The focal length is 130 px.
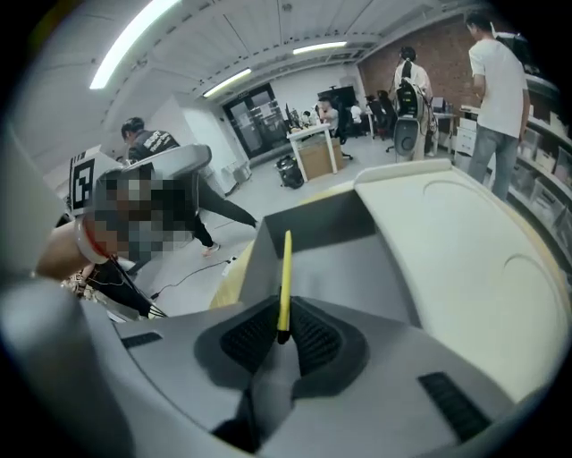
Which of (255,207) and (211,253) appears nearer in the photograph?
(211,253)

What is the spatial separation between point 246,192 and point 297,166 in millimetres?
1456

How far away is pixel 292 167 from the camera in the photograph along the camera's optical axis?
83.16 inches

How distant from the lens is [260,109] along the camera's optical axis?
388.2cm

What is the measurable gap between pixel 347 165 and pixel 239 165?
3.13m

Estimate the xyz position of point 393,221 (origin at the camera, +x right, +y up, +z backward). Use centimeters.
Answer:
(8.2, 0.7, -9.0)

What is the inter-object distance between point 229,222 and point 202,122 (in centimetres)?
294.8

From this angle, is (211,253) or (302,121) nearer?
(211,253)

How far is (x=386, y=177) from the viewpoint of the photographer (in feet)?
0.41

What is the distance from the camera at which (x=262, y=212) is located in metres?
2.07

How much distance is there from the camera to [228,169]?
3482 millimetres

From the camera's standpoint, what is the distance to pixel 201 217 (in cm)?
302.7

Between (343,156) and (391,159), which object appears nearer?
(391,159)

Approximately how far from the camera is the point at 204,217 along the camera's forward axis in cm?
295.0

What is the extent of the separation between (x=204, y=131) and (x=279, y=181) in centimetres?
246.3

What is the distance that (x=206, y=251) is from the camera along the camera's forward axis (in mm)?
1872

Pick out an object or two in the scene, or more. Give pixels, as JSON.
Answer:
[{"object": "knife", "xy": [284, 273]}]

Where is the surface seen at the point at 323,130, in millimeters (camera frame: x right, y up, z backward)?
(492, 1417, -1616)
